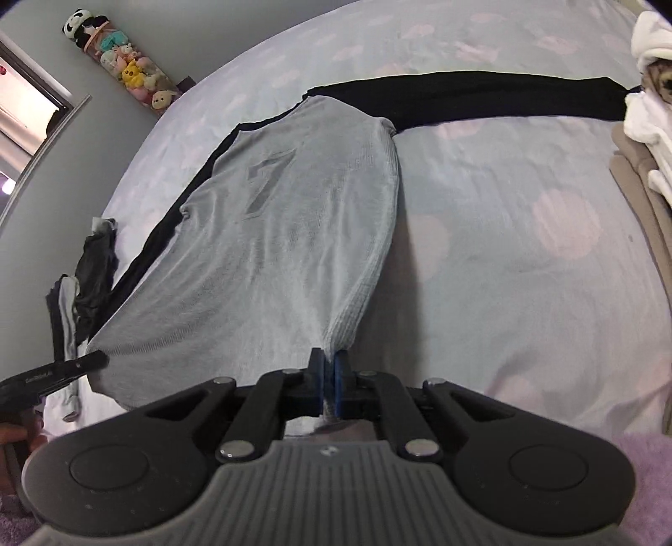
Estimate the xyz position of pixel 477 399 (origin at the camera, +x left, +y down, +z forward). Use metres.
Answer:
(-0.040, 0.031, 0.075)

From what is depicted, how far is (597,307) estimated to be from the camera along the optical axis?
17.8 centimetres

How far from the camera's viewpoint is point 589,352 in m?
0.169

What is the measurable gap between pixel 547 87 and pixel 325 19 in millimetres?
790

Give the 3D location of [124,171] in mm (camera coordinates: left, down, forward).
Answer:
(1295, -719, 1588)

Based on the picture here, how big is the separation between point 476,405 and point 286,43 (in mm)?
1019

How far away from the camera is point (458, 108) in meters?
0.317

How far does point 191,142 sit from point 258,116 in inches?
9.16

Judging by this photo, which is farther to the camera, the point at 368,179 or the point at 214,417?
the point at 368,179

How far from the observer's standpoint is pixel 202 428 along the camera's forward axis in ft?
0.208

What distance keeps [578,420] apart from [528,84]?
0.379 meters

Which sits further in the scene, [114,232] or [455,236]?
[114,232]

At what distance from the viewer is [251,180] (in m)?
0.440

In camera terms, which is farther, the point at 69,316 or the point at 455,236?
the point at 69,316

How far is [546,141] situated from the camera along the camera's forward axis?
24.8 centimetres

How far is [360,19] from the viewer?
1.958ft

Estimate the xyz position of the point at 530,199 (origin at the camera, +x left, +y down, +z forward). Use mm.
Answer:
(-183, -78, 238)

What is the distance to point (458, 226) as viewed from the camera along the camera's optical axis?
264 mm

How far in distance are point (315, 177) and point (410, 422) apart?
1.158ft

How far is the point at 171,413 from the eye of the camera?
0.071 m

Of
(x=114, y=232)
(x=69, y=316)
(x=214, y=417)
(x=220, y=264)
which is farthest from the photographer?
(x=114, y=232)

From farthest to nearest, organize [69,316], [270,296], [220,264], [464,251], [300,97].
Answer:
[69,316] → [300,97] → [220,264] → [270,296] → [464,251]

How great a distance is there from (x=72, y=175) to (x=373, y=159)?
1854 mm
